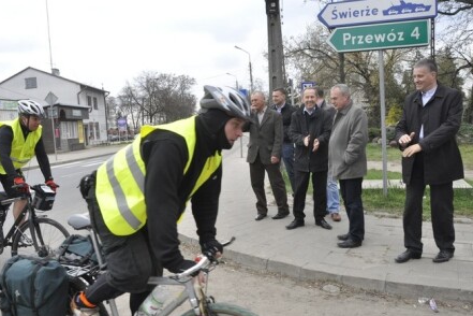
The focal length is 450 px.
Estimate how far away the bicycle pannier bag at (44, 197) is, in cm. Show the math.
Edges: (43, 183), (43, 211)
Actual size ≈ 28.5 cm
Size in pixels = 211 − 183 = 28 px
Depth = focal length × actual size / size in pixels = 450 × 28.5 / 28 = 458.0 cm
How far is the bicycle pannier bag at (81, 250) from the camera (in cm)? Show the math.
Edges: (58, 256), (97, 256)
Actual size ≈ 26.7 cm
Size in pixels = 97 − 58 = 39 px
Depth = focal length × actual size / size in pixels = 450 × 26.7 / 39 = 308.1 cm
